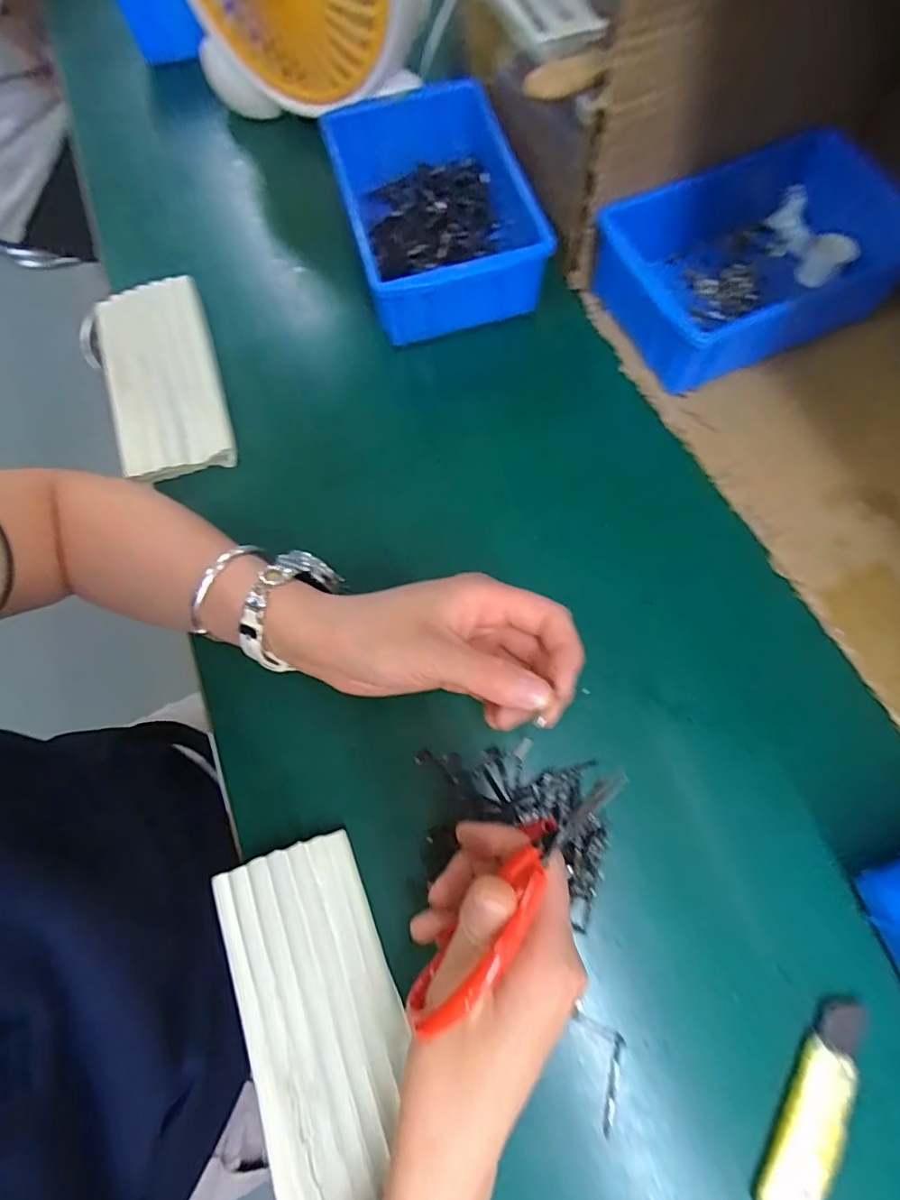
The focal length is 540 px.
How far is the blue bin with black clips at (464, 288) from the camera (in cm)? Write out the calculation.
Edges: (408, 92), (478, 326)
True span ~ 19.9 cm
Apparent span = sqrt((478 - 408)**2 + (326 - 92)**2) = 244 px
Distance = focal length * true span / apparent span = 540 * 19.9 / 244 = 44.0 cm
